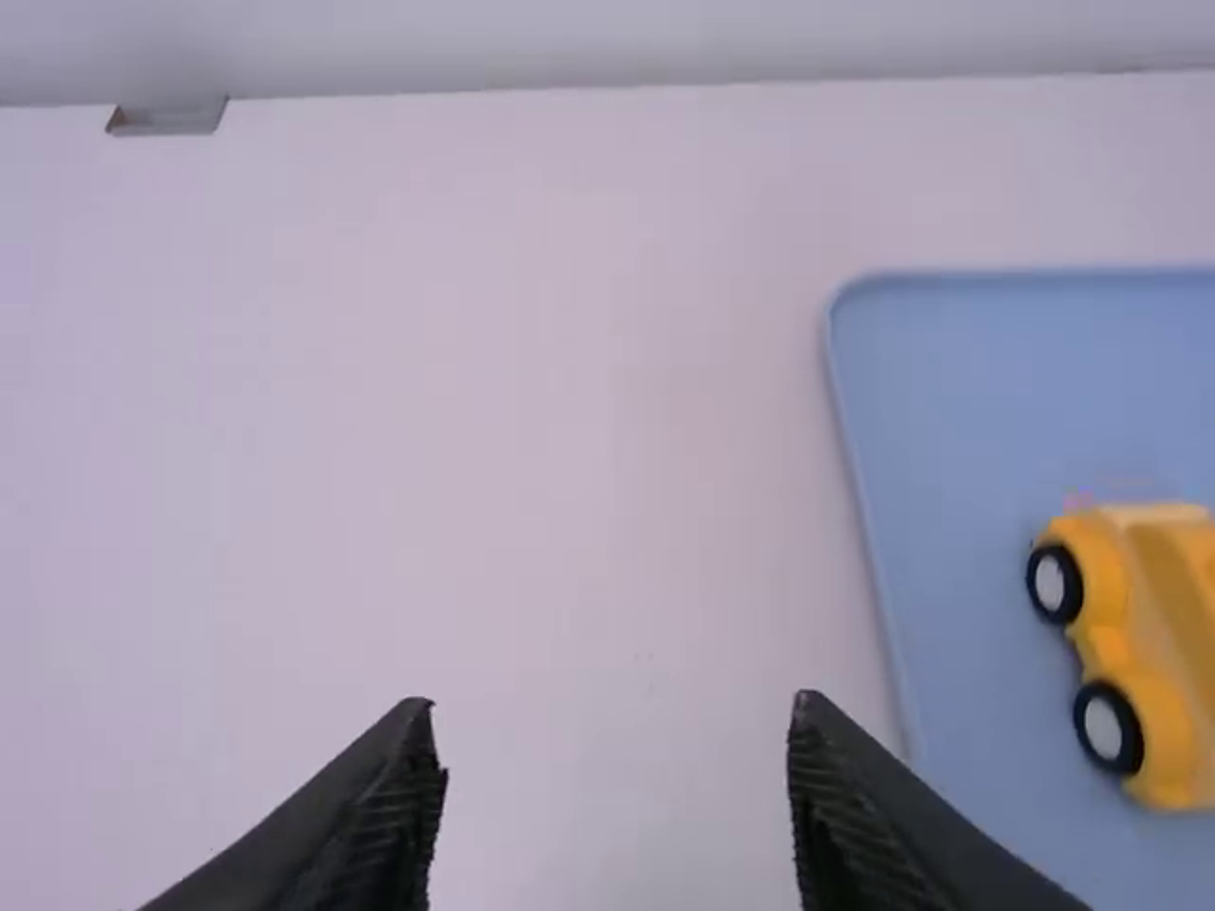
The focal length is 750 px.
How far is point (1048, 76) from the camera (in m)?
0.448
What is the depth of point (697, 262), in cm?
36.3
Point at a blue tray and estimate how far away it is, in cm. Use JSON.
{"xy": [950, 323], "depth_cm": 33.9}
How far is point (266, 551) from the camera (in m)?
0.283
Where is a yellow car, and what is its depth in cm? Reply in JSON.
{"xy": [1153, 655], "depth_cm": 22.6}
